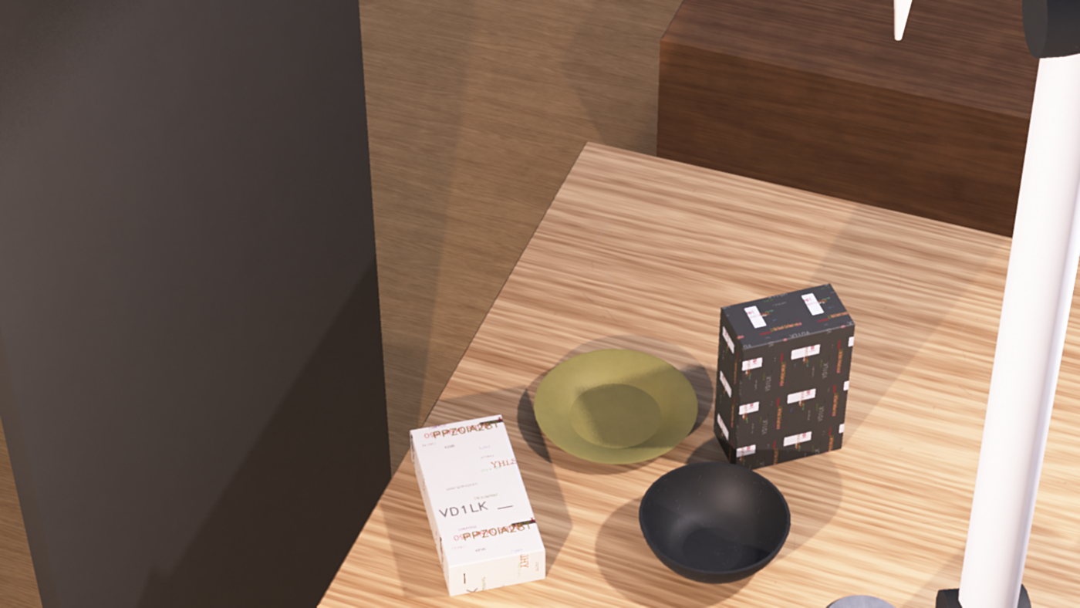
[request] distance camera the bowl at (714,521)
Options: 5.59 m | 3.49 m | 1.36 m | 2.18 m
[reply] 2.18 m
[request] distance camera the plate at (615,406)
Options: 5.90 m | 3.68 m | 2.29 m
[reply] 2.29 m
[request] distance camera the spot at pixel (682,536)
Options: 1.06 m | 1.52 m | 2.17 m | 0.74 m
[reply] 2.17 m
